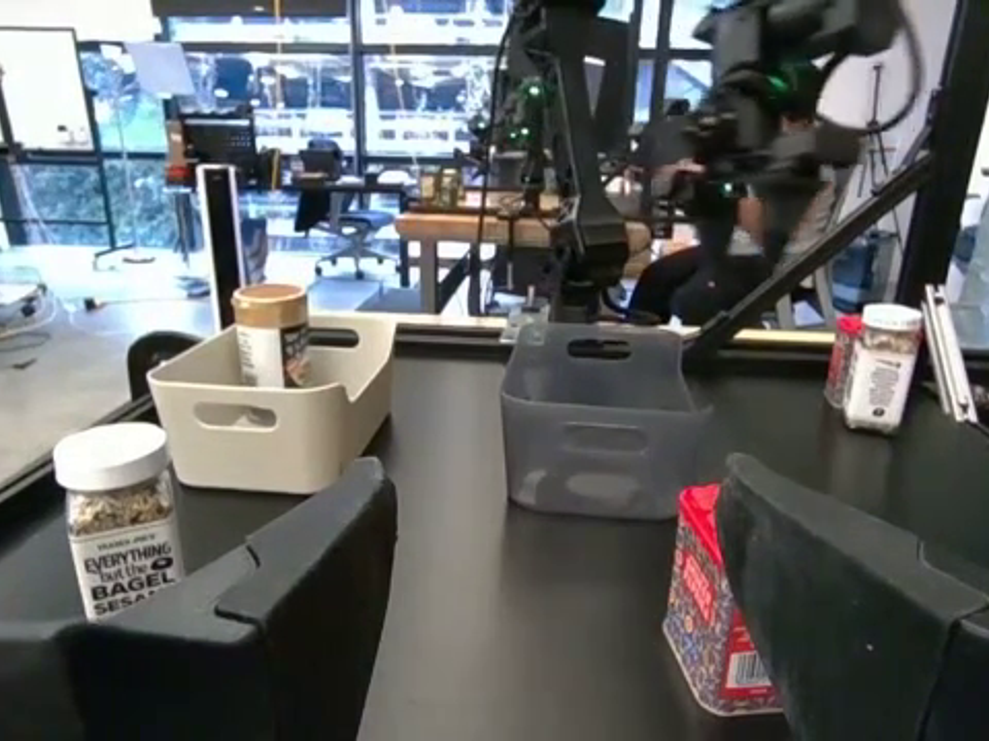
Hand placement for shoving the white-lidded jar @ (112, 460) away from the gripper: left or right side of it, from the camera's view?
right
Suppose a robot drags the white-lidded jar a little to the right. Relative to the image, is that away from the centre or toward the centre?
toward the centre
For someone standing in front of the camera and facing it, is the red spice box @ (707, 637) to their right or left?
left
